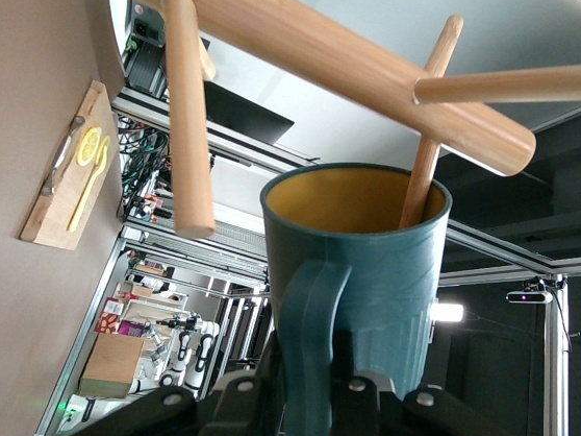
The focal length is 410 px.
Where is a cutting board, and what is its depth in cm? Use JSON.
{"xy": [46, 225], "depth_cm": 54.2}
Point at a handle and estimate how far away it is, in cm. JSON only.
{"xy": [317, 284], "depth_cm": 12.4}
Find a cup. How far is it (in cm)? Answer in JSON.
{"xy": [356, 273], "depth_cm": 13.0}
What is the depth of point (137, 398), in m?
0.108
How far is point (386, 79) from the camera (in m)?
0.153
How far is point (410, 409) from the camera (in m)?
0.106
